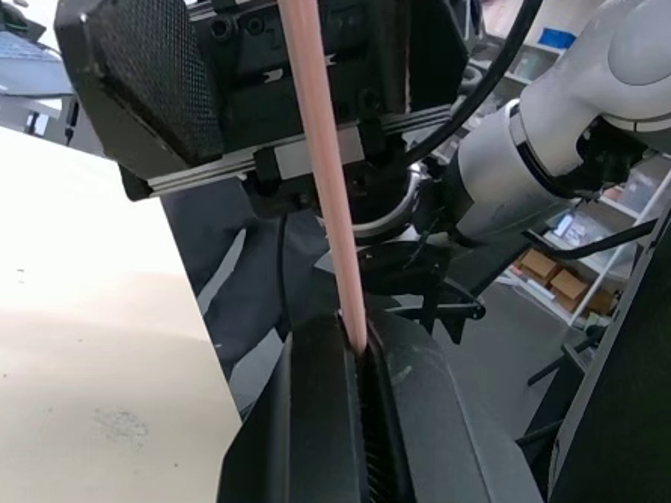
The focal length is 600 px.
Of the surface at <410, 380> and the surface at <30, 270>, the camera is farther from the surface at <30, 270>.
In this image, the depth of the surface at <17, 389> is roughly 27.6 cm.
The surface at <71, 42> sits 8.6 cm from the camera.
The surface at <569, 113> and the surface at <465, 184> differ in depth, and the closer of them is the surface at <569, 113>.
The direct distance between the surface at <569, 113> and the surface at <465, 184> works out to 6.6 cm.
